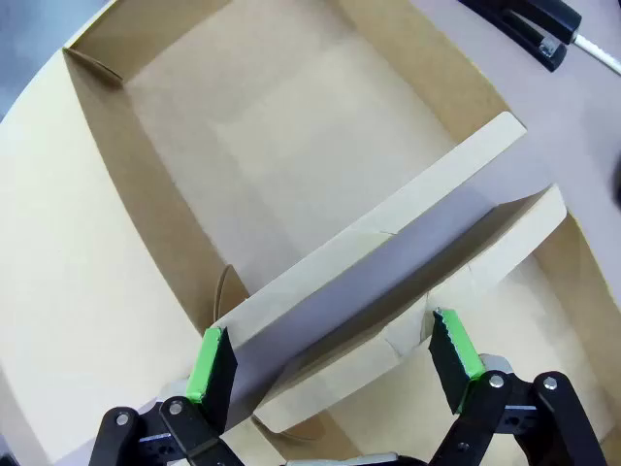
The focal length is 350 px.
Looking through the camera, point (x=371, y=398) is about 23 cm away.
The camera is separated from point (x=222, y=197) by 25 cm.
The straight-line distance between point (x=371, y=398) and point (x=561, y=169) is 23 cm.
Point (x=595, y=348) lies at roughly 19 cm from the camera.
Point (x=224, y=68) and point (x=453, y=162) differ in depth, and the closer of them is point (x=453, y=162).
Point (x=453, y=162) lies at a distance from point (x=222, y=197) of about 17 cm.
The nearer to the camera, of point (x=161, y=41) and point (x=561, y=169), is point (x=561, y=169).
